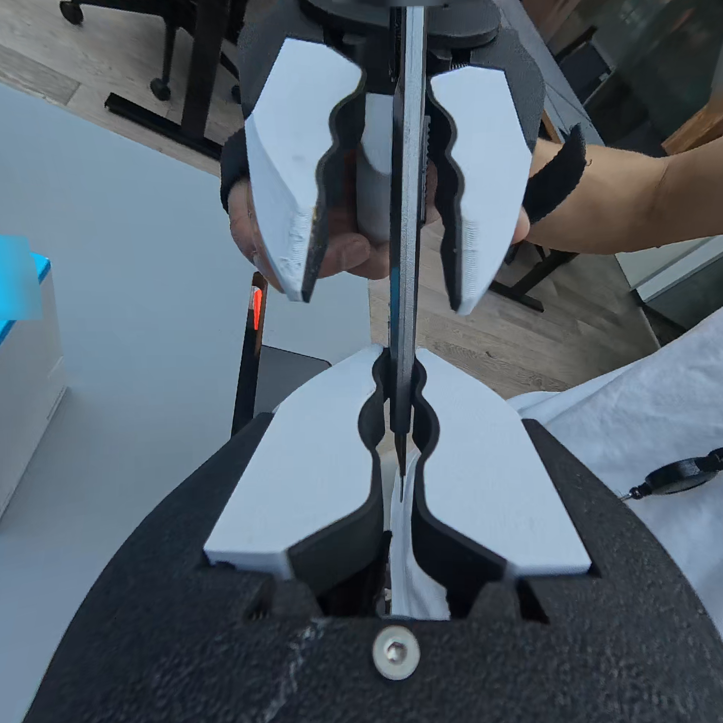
Which is at a greater distance from the camera, the surface at (136, 60) or the surface at (549, 464)?
A) the surface at (549, 464)
B) the surface at (136, 60)
B)
Tell me how far into the scene the surface at (639, 197) sits, measured from the camera.
A) 137 centimetres
B) 64 centimetres
C) 30 centimetres
D) 14 centimetres
C)
Give the depth of the surface at (654, 412) relative to the camera.
A) 24 centimetres
B) 12 centimetres
A)
